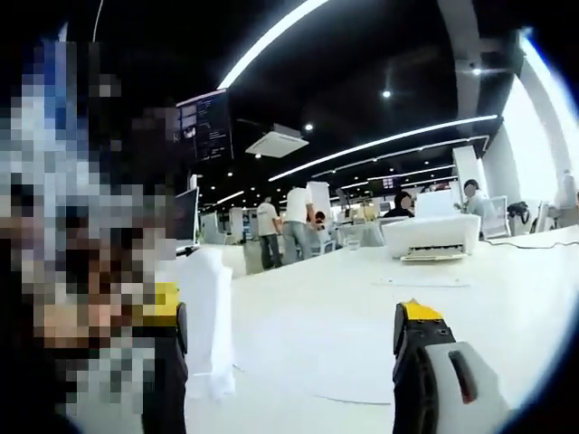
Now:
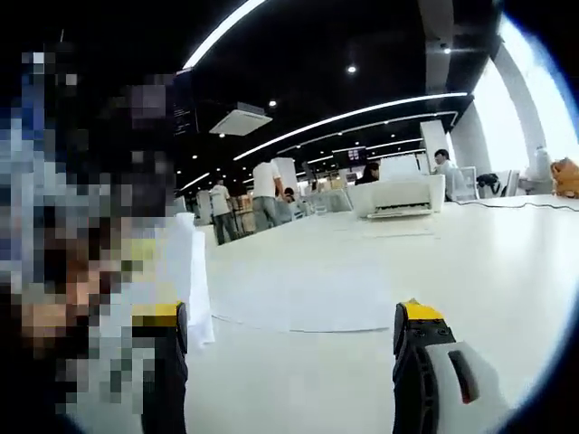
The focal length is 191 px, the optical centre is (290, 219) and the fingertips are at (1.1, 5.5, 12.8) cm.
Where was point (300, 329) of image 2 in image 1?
[319, 394]
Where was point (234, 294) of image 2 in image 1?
[255, 343]
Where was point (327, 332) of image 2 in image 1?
[346, 401]
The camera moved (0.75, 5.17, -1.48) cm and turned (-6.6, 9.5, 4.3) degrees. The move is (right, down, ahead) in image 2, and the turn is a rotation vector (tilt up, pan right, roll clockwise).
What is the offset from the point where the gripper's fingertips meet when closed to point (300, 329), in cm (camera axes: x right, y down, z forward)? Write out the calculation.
Same point in image 1: (319, 394)
Lens distortion: too large to triangulate
Depth ~ 17.4 cm
Right of the camera ~ 1.1 cm
Down from the camera ~ 11.4 cm
From the fingertips = (right, down, depth) - fingertips = (1.1, 11.4, 17.4) - (1.1, 5.5, 12.8) = (0.0, 5.9, 4.6) cm
If I closed now, would that point be between the fingertips? no
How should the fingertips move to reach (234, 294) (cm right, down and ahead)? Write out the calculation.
Same point in image 1: (255, 343)
Lens distortion: too large to triangulate
Depth ~ 28.3 cm
Right of the camera ~ -9.0 cm
Down from the camera ~ 12.1 cm
From the fingertips = (right, down, depth) - fingertips = (-9.0, 12.1, 28.3) - (1.1, 5.5, 12.8) = (-10.1, 6.6, 15.5) cm
If I closed now, would that point be between the fingertips? no
